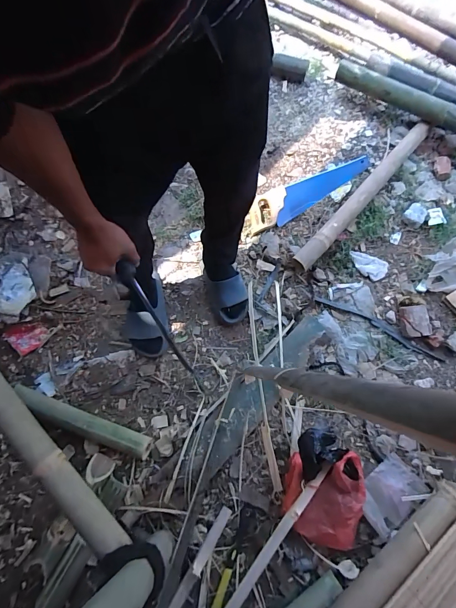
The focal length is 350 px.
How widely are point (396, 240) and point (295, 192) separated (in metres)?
0.41

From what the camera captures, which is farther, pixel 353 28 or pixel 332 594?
pixel 353 28

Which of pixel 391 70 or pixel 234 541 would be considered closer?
pixel 234 541

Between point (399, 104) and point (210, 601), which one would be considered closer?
point (210, 601)

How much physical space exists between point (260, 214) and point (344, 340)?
530mm

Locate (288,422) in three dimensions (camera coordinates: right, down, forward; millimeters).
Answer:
(178, 343, 1015)

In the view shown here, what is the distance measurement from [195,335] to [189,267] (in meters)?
0.24

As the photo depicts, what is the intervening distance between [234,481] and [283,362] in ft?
1.17

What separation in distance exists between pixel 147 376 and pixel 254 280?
469 millimetres

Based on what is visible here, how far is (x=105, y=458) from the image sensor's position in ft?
3.21

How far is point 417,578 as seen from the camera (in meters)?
0.80

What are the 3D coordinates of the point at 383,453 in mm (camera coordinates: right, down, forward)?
(454, 433, 1016)

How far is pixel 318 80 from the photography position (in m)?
1.51

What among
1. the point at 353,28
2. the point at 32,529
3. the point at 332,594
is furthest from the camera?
the point at 353,28

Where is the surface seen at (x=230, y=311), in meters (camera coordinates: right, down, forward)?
(0.010, 0.025, 1.154)

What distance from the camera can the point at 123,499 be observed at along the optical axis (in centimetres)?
95.9

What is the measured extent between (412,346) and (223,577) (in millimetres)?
859

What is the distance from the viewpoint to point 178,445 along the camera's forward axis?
40.19 inches

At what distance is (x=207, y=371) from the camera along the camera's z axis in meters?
1.09

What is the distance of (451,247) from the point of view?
1221mm

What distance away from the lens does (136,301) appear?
111.0 centimetres

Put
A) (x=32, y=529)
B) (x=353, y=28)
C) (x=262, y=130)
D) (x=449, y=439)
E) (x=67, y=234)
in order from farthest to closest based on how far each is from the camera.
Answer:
(x=353, y=28)
(x=67, y=234)
(x=32, y=529)
(x=262, y=130)
(x=449, y=439)

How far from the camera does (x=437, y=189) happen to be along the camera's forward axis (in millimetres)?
1342
